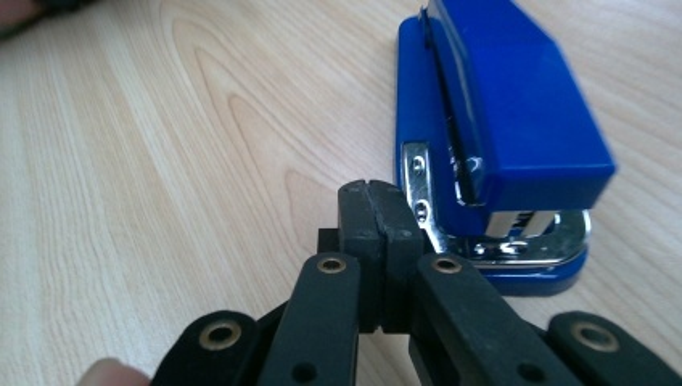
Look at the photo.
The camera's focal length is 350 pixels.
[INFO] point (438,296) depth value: 6.3cm
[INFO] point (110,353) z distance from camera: 11.5cm
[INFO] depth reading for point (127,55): 20.6cm
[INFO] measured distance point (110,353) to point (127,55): 17.0cm
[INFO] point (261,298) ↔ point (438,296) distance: 7.3cm
